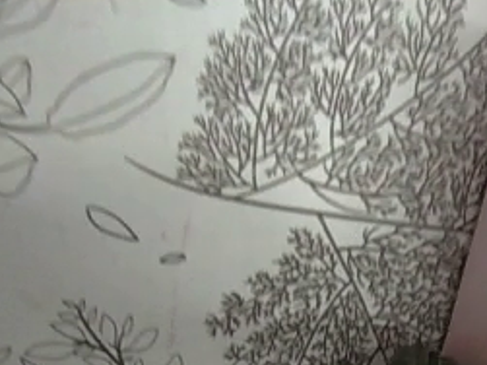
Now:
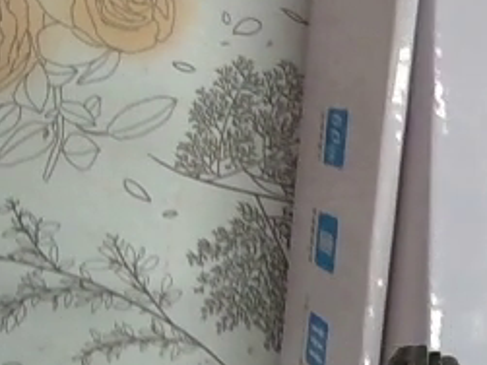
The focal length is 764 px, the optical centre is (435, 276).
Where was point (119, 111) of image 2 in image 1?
[67, 86]
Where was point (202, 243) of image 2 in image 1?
[231, 300]
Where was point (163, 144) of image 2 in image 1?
[154, 140]
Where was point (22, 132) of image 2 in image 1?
out of view
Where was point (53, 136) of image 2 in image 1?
out of view
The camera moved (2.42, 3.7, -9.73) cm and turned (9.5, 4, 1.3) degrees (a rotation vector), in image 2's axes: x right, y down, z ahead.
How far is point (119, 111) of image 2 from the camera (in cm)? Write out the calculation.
Match in image 1: (67, 86)
Lens distortion: small
Without the rotation = (67, 86) rotated by (-9.5, -4, -1.3) degrees = (7, 221)
Disparity in x = 7 - 119 = -112 px
Pixels from centre = 7 - 435 = -428 px
Depth = (focal length × move right - pixels from centre × move ahead) / disparity = (764 × 2.42 - (-428) × (-9.73)) / (-112) = (1848.88 - 4164.44) / (-112) = -2315.56 / (-112) = 20.7 cm
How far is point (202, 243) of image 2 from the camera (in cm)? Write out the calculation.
Match in image 1: (231, 300)
Lens distortion: small
Without the rotation = (231, 300) rotated by (-9.5, -4, -1.3) degrees = (170, 436)
Disparity in y = 436 - 243 = 193 px
Pixels from centre = 436 - 276 = 160 px
Depth = (focal length × move down - pixels from centre × move ahead) / disparity = (764 × 3.7 - 160 × (-9.73)) / 193 = (2826.8 - (-1556.8)) / 193 = 4383.6 / 193 = 22.7 cm
